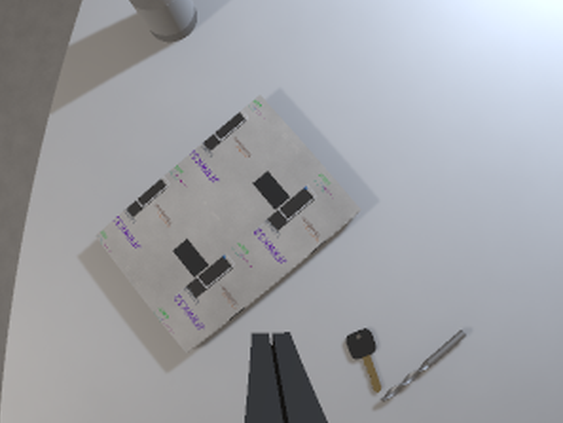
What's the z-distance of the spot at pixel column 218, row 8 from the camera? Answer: 39.2 centimetres
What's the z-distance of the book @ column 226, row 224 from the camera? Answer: 36.5 centimetres
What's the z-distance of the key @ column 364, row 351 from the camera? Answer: 36.9 centimetres
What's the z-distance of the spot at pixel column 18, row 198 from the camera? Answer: 133.9 centimetres
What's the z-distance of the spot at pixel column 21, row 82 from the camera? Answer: 136.3 centimetres
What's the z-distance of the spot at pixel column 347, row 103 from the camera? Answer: 38.4 centimetres
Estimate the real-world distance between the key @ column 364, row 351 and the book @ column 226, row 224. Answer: 15.1 centimetres
